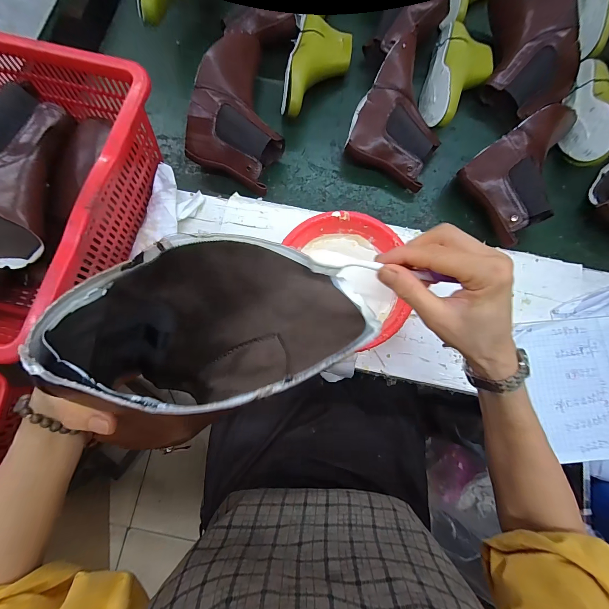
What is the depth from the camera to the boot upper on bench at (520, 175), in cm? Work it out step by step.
Opposite edges: (468, 194), (576, 115)
True size across the line of sight ≈ 22.9 cm
Size in pixels = √((576 − 468)² + (194 − 115)²) = 134 px
Focal length ≈ 290 px
Distance from the camera = focal length × true size / size in pixels = 290 × 22.9 / 134 = 49.6 cm
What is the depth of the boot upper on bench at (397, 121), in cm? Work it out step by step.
Opposite edges: (415, 31), (361, 164)
True size across the line of sight ≈ 25.4 cm
Size in pixels = √((415 − 361)² + (164 − 31)²) = 144 px
Distance from the camera = focal length × true size / size in pixels = 290 × 25.4 / 144 = 51.2 cm
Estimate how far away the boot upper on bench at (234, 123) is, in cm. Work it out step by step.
Opposite edges: (258, 39), (225, 174)
True size across the line of sight ≈ 24.3 cm
Size in pixels = √((258 − 225)² + (174 − 39)²) = 139 px
Distance from the camera = focal length × true size / size in pixels = 290 × 24.3 / 139 = 50.7 cm
